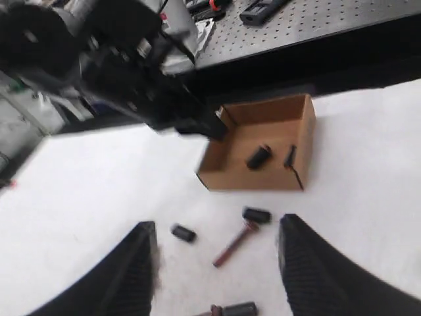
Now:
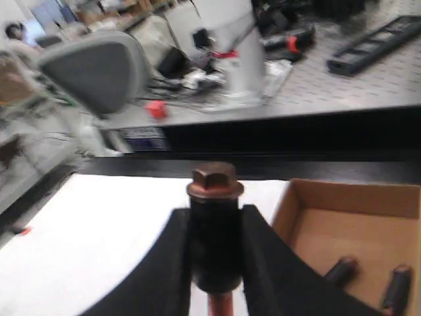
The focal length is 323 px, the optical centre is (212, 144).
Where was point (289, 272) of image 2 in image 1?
on the gripper
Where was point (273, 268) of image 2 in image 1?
on the gripper
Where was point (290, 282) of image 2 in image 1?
on the gripper
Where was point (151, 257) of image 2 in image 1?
on the gripper
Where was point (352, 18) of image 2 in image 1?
out of view
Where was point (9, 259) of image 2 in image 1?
out of view
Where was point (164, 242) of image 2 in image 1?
on the gripper
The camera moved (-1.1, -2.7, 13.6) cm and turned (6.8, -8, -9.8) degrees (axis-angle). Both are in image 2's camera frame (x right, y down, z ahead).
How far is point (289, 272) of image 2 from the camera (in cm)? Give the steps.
In image 1: it moves with the camera, so can't triangulate
Estimated depth: about 8.0 cm
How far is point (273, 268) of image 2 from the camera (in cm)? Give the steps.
In image 1: it moves with the camera, so can't triangulate
Estimated depth: about 8.2 cm
